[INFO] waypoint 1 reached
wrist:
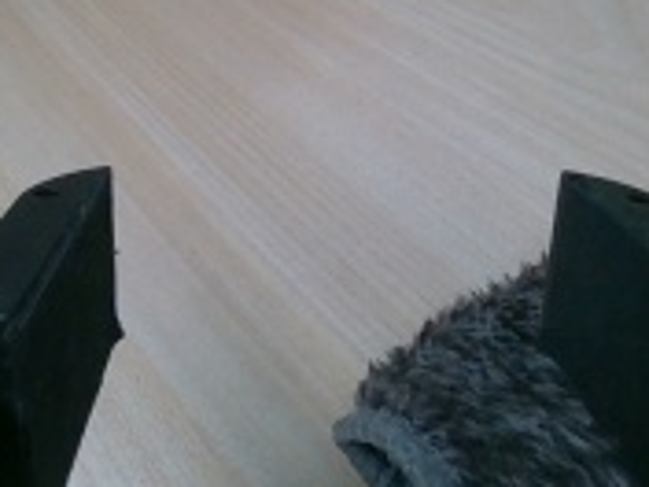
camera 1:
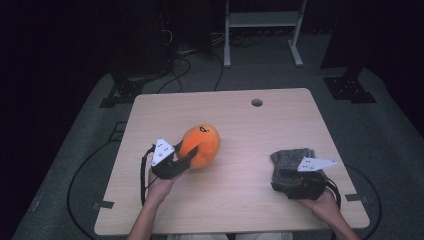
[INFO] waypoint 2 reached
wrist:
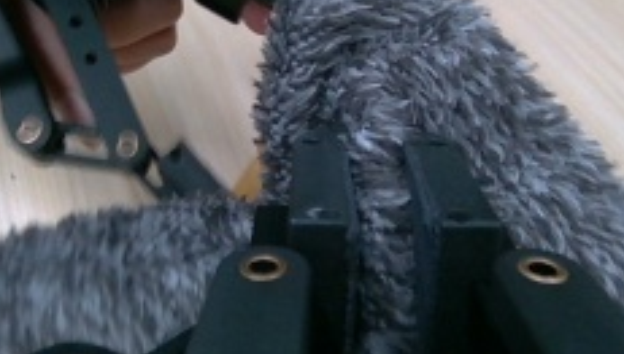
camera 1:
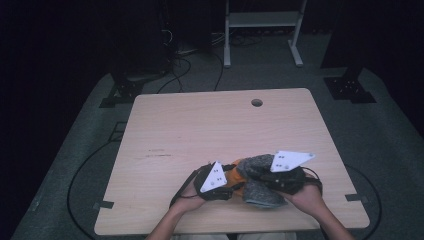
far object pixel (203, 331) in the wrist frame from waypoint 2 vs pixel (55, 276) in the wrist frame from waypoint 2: pixel (55, 276) in the wrist frame from waypoint 2
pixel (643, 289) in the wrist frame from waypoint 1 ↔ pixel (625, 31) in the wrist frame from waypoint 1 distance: 5in
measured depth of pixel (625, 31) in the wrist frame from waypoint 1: 8in
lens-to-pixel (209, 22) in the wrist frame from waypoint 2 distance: 13in
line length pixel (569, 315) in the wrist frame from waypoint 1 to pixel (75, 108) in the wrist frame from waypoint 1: 6in
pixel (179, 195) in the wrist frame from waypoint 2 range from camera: 6in
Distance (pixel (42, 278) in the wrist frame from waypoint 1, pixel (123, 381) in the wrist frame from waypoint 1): 4in
